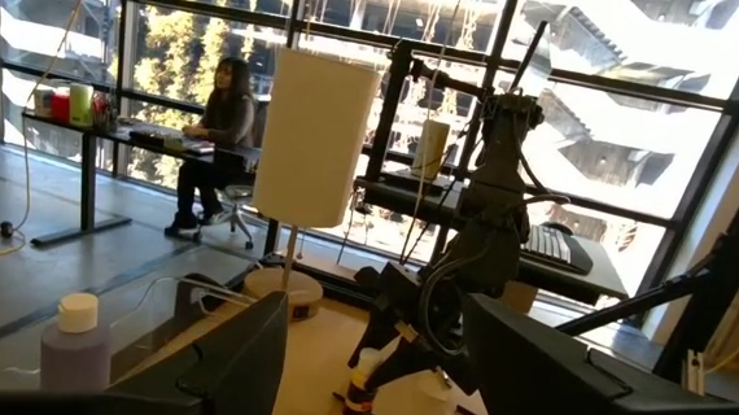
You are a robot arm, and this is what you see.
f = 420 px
> how much the gripper must go left-right, up-down and front-back for touching the lilac bottle at pixel (x=74, y=337), in centimeters?
left 21.4, down 12.8, forward 18.0
> Looking at the image, how far left or right of the fingertips is the cap at pixel (x=79, y=304), in centimeters?
left 21.2
> How far does the yellow bottle at pixel (x=359, y=397) sit from the gripper fingertips, in centimeters? Just the number.
40.5
